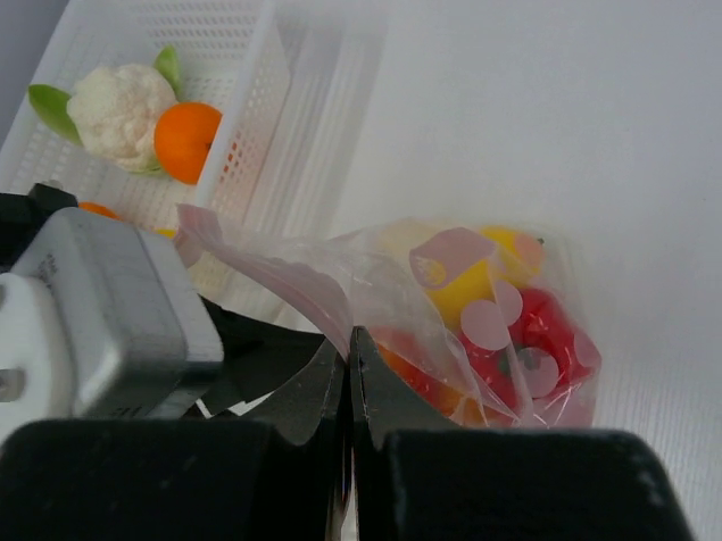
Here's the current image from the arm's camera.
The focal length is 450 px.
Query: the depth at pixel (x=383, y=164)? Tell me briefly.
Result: Close to 16.2 in.
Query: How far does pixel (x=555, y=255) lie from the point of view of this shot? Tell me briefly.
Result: Looks like 13.4 in.
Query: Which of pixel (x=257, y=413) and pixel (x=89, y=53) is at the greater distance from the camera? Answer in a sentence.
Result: My answer is pixel (x=89, y=53).
